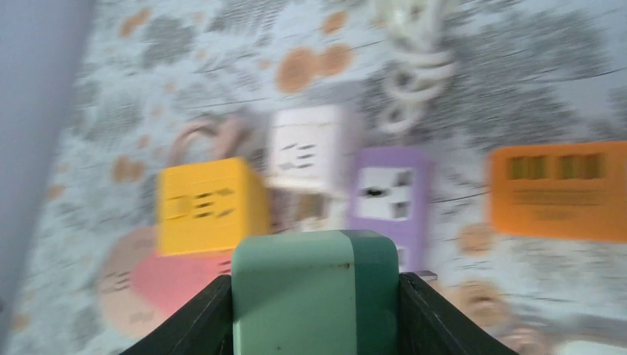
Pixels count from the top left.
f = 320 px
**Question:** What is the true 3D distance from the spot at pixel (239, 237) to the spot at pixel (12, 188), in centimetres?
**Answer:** 57.2

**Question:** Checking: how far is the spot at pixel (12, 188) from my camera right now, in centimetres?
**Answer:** 53.0

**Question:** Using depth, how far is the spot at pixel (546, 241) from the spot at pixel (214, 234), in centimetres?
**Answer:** 19.9

